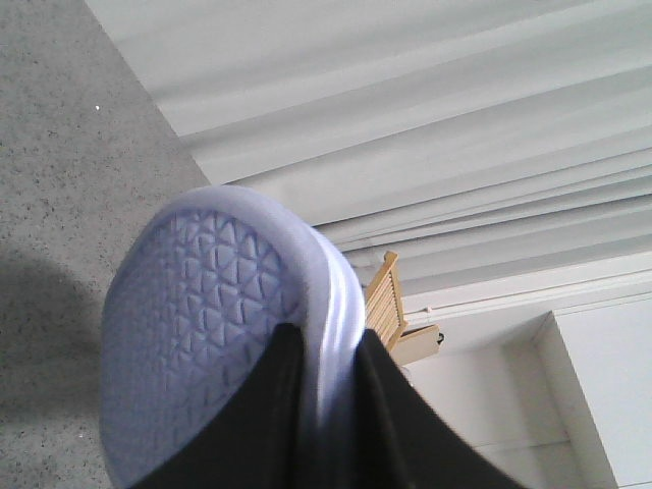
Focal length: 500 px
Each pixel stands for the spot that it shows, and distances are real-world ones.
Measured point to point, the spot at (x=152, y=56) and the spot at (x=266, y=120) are 17.4 centimeters apart.
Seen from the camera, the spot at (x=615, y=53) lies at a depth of 66.8 centimeters.
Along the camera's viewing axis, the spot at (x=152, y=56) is 59.7 centimeters out.
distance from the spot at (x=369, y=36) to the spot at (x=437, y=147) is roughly 25.1 centimeters
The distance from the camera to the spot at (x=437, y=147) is 80.6 centimeters.
